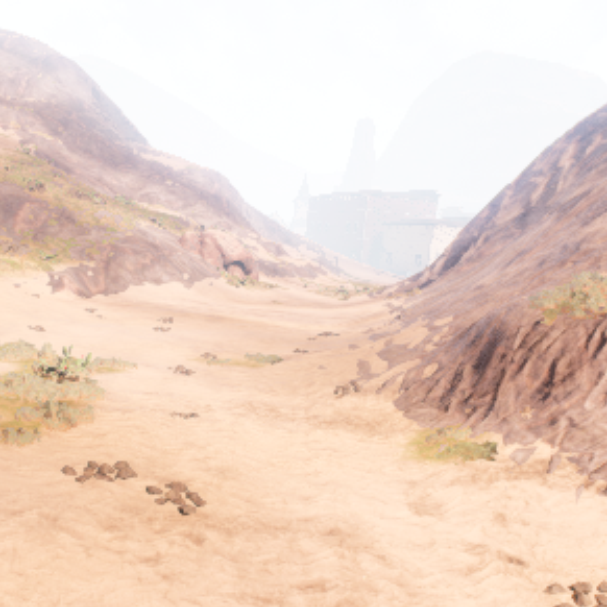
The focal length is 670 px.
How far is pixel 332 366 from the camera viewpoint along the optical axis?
46.2 ft

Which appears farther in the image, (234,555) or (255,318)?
(255,318)

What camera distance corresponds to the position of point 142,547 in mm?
5648

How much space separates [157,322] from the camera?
2129 cm

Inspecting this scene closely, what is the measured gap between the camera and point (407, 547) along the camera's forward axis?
253 inches

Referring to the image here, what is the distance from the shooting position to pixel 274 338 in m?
20.1

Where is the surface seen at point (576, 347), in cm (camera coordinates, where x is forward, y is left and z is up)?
(985, -361, -64)

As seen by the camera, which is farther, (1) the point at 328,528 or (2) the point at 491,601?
(1) the point at 328,528

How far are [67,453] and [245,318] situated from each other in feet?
58.1

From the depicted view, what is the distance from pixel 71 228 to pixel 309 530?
27206 millimetres

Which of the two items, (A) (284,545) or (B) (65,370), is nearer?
(A) (284,545)

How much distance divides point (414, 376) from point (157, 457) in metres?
5.40

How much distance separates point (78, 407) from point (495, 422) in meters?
6.10

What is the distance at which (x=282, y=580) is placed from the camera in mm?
5432

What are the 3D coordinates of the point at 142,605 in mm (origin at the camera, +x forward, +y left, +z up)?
(4704, 1198, -2249)

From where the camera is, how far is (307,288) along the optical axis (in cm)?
4616

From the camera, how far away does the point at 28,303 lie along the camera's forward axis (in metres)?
20.8

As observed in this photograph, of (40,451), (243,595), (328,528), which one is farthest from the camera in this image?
(40,451)

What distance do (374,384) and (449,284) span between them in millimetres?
15736

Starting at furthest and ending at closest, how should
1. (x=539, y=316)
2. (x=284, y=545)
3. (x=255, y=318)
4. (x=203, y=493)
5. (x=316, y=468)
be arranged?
(x=255, y=318)
(x=539, y=316)
(x=316, y=468)
(x=203, y=493)
(x=284, y=545)

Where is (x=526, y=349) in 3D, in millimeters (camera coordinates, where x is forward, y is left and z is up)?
(10437, -3153, -713)

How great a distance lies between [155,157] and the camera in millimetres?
65450

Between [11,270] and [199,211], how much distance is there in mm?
33940
